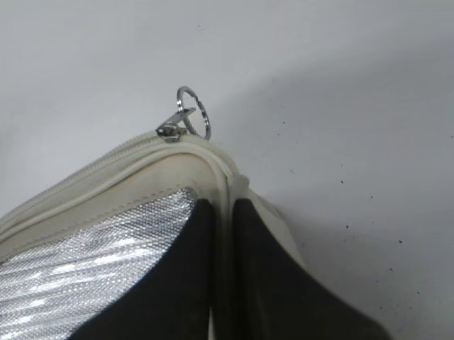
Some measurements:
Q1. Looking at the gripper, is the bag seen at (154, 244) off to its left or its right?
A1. left

